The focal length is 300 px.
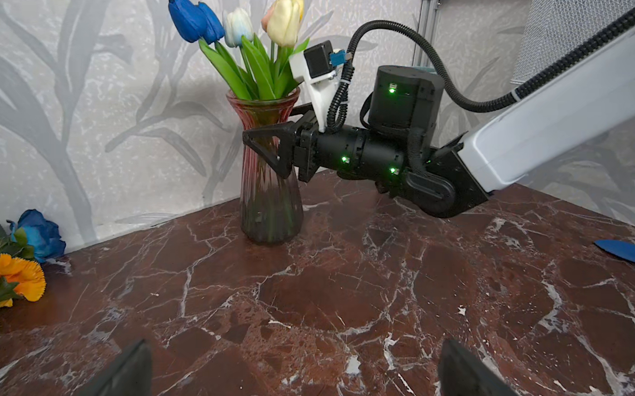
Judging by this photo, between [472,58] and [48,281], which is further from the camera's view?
[472,58]

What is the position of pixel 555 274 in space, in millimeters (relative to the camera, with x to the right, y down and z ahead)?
(330, 98, 456)

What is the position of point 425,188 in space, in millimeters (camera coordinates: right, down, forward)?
(109, -10, 323)

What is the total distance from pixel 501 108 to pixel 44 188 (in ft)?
1.974

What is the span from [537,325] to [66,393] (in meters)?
0.505

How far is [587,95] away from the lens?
0.807 ft

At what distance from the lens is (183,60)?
484 millimetres

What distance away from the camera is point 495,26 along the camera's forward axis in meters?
0.687

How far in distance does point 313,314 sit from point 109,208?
15.24 inches

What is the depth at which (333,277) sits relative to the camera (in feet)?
1.410

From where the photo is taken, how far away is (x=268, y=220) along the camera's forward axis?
1.473 ft

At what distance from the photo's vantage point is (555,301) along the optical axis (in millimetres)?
413

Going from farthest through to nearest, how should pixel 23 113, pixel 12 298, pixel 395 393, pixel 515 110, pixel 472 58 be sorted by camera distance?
1. pixel 472 58
2. pixel 23 113
3. pixel 12 298
4. pixel 395 393
5. pixel 515 110

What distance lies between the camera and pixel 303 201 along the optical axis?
597mm

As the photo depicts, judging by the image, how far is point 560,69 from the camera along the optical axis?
25.5cm

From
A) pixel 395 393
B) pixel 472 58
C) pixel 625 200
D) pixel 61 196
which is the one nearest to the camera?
pixel 395 393

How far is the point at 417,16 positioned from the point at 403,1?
6.8cm

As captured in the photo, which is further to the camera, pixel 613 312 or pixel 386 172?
pixel 613 312

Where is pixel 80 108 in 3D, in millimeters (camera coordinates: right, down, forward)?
(-351, -125, 420)

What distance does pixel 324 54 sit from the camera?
33.5cm

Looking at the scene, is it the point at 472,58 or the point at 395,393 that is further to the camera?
the point at 472,58

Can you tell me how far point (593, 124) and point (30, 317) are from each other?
0.597m

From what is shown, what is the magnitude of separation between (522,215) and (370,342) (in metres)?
0.404
